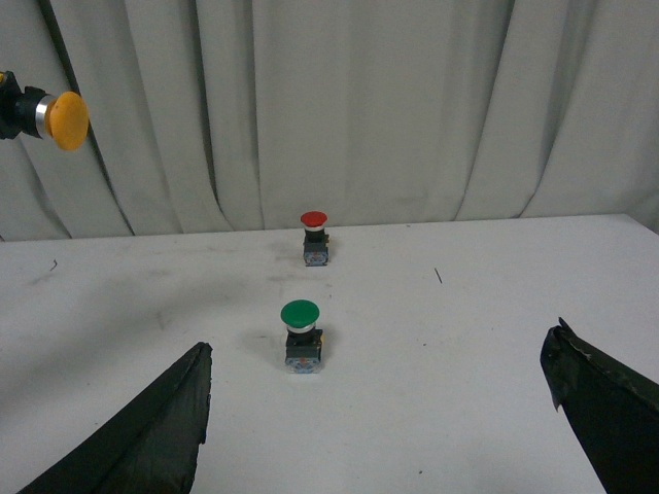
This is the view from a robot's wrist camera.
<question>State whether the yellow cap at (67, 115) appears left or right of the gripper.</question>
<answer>left</answer>
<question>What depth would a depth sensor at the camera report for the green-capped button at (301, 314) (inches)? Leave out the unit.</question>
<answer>15.7</answer>
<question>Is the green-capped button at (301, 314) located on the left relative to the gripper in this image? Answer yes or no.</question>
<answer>Yes.</answer>
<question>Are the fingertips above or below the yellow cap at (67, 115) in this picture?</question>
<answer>Below.</answer>
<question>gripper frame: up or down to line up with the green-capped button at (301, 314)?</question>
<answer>down</answer>
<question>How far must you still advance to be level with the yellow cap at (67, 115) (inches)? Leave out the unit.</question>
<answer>9.0</answer>
